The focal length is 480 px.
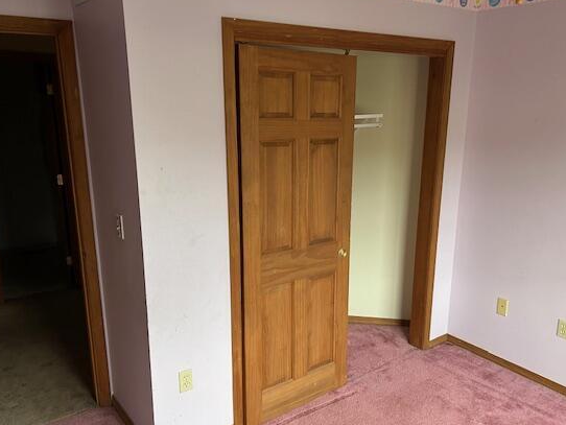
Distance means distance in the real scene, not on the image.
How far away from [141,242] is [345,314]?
132cm

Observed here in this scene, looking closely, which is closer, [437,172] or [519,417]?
[519,417]

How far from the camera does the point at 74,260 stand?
14.4ft

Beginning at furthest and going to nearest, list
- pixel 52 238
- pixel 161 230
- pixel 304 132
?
pixel 52 238
pixel 304 132
pixel 161 230

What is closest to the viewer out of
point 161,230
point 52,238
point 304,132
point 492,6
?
point 161,230

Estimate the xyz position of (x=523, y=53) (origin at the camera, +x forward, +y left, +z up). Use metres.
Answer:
(2.73, -1.38, 0.91)

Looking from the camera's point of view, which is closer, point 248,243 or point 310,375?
point 248,243

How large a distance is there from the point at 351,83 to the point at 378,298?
1815mm

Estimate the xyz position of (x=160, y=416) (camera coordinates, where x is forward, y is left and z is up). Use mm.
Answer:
(2159, 560, -930)

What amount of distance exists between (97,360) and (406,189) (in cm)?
230

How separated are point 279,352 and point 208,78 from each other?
1.43 metres

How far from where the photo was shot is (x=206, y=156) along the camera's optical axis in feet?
6.72

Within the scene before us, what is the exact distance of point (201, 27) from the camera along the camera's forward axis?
1942 mm

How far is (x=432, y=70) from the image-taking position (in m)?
2.92

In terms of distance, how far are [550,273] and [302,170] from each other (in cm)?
161

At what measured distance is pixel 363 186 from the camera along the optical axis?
352 centimetres

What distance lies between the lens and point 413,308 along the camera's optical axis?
3.29 metres

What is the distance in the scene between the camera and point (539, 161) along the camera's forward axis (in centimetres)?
272

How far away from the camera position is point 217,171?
2.10m

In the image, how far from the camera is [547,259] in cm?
274

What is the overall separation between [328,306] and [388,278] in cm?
108

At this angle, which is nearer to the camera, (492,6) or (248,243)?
(248,243)

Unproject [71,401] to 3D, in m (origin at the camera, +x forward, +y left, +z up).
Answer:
(2.69, 1.20, -1.07)
